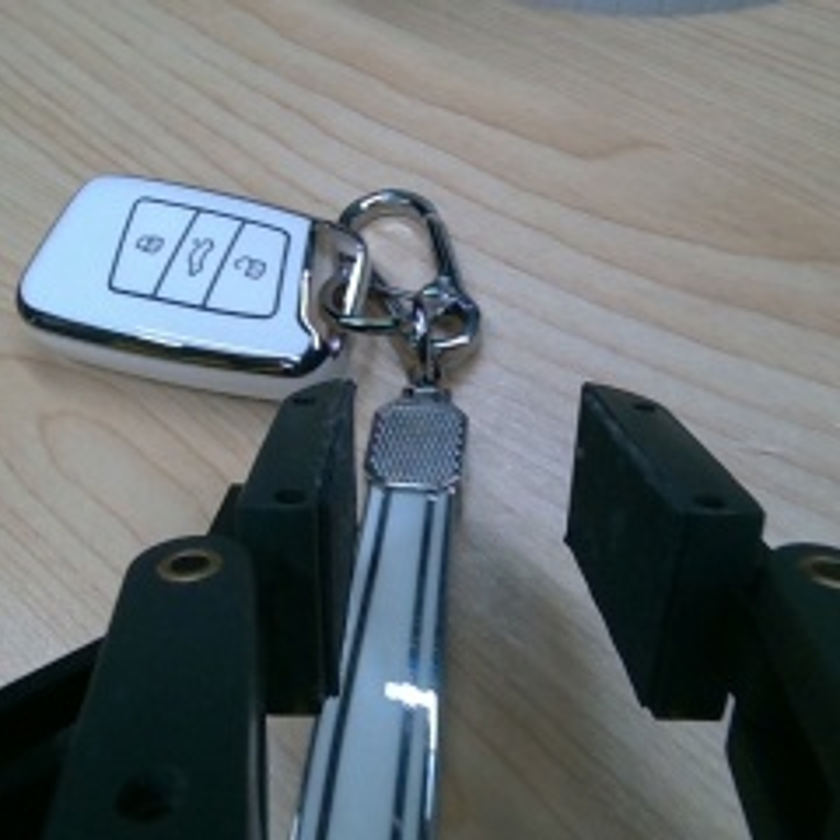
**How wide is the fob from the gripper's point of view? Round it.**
0.04 m.

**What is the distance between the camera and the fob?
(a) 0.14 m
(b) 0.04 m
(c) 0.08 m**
(a)

